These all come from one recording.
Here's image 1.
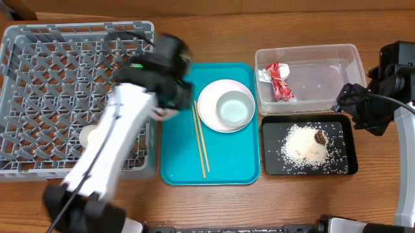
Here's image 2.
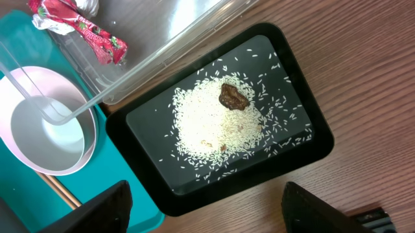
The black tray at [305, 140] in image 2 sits 30.1 cm from the camera.
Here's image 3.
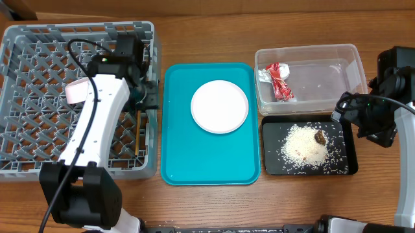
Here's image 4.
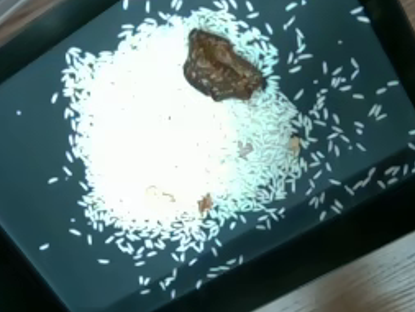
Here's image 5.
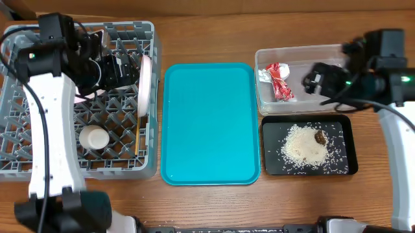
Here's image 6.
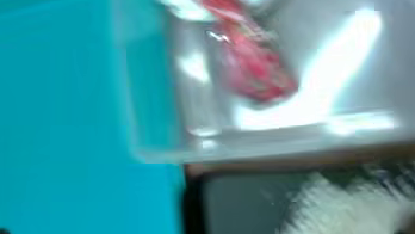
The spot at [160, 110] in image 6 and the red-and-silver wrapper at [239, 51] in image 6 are 10.6 cm apart.
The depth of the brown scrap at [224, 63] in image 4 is 28.7 cm.
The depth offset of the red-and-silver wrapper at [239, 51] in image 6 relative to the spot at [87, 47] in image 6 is -10.8 cm.
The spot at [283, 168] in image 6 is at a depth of 33.7 cm.
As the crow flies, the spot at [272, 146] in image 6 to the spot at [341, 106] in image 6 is 6.6 cm.
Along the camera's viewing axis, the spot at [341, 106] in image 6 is 32.2 cm out.
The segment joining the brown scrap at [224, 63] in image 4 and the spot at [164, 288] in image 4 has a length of 14.7 cm.
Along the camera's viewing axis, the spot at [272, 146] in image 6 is 33.8 cm out.
